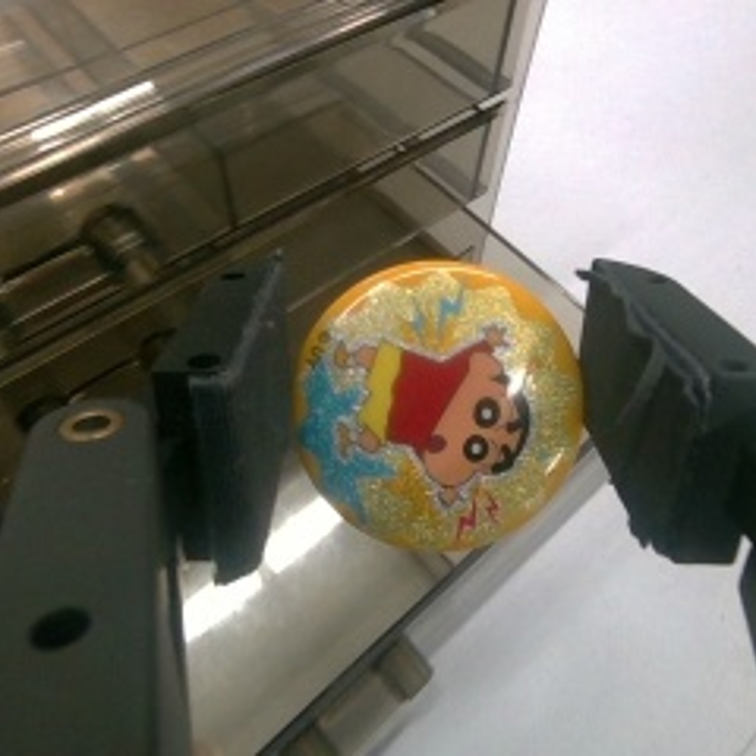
camera range to the glittery cartoon ball @ [439, 407] ... 10 cm.
the glittery cartoon ball @ [439, 407] width estimate ... 4 cm.
